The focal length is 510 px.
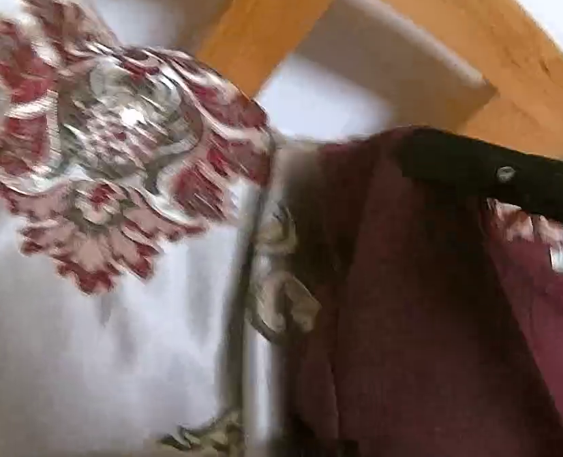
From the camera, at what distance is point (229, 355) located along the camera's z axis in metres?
0.182

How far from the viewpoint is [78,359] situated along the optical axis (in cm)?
15.6

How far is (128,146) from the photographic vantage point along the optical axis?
210 mm

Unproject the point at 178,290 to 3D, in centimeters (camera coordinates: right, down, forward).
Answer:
(-4.0, 2.3, 19.0)

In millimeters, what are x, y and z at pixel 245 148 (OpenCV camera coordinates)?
(-18, -39, 244)

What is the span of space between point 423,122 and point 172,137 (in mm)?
208

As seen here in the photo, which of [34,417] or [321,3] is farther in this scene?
[321,3]

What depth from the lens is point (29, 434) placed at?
132 millimetres

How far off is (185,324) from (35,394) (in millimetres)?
62

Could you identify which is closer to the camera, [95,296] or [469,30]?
[95,296]

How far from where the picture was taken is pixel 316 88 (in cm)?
32.4

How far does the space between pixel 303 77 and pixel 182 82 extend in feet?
0.345

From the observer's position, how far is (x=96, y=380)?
154mm

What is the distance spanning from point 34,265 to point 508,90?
31.2 centimetres

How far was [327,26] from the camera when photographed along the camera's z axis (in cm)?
28.9

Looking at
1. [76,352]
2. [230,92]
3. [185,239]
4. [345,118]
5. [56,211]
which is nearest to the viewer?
[76,352]

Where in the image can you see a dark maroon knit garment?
(434, 338)

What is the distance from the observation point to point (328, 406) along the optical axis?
16.3cm
